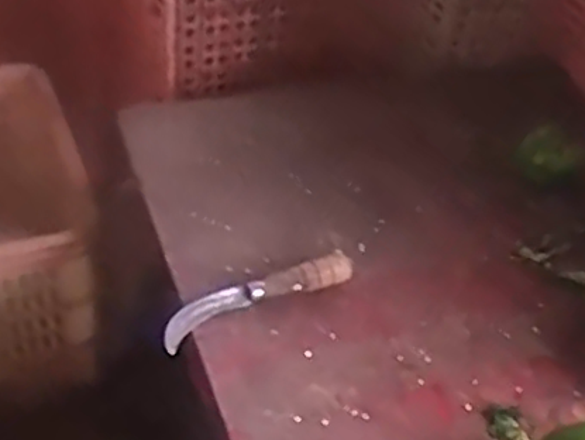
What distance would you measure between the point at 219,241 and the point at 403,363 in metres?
0.251

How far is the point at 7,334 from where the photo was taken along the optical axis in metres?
1.136

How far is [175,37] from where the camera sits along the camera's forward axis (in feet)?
4.250

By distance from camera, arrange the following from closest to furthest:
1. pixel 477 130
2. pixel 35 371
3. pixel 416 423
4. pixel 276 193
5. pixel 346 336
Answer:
pixel 416 423, pixel 346 336, pixel 276 193, pixel 35 371, pixel 477 130

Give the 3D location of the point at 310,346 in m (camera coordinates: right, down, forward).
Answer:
(0.017, 0.116, 0.748)

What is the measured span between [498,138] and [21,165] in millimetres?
1209

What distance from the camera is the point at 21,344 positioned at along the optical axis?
115.2cm

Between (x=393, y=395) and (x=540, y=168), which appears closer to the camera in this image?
(x=393, y=395)

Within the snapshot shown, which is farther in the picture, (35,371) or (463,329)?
(35,371)

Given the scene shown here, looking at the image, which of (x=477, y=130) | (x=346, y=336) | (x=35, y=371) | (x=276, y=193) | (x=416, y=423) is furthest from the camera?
(x=477, y=130)

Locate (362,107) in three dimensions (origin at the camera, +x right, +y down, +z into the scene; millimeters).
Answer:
(110, -174, 1326)

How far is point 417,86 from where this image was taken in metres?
1.369

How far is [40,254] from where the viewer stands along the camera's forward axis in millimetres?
1072

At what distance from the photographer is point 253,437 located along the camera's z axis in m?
0.664

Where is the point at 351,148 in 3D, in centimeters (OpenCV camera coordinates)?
(7.7, -9.2, 110.1)

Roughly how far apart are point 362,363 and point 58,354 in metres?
0.620

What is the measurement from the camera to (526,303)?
829mm

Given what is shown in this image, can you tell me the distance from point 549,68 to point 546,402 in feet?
2.182

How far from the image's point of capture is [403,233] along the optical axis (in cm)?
91.0

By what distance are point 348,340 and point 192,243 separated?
0.216 m

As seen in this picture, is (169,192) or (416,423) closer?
(416,423)

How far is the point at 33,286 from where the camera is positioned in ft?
3.575

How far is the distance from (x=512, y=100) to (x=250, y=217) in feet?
1.839
